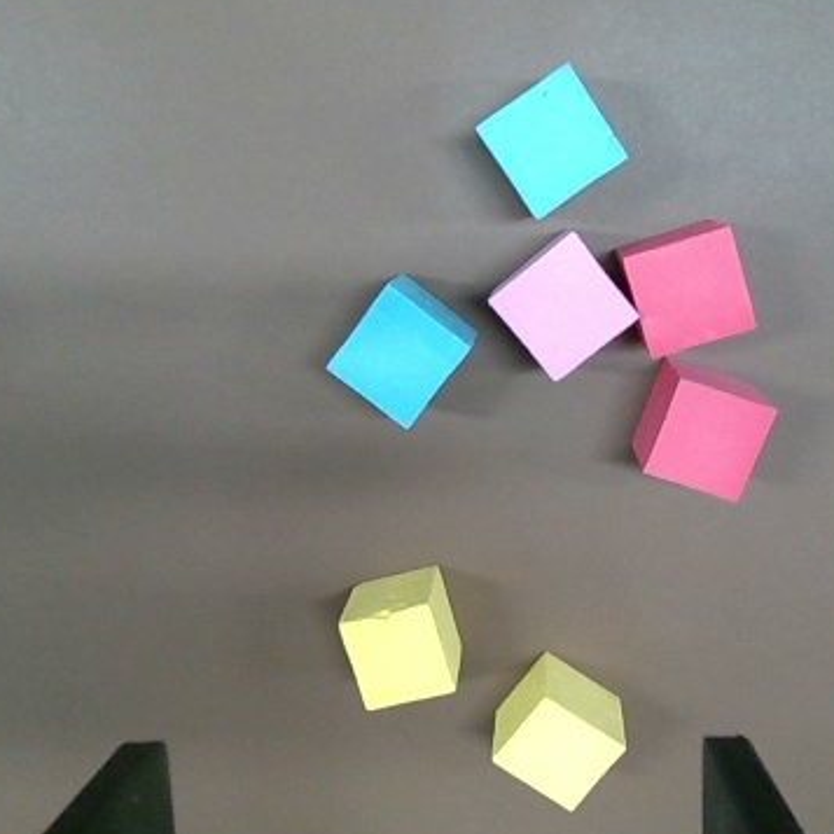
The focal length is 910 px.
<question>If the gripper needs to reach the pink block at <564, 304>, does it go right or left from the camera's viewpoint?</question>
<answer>right</answer>
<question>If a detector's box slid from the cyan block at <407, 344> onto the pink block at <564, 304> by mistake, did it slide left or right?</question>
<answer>right</answer>
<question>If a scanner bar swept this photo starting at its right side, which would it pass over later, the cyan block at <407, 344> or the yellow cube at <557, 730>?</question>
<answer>the cyan block</answer>
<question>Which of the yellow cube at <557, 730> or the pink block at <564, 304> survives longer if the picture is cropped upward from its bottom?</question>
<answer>the pink block</answer>
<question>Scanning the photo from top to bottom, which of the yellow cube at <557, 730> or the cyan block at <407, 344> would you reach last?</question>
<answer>the yellow cube</answer>
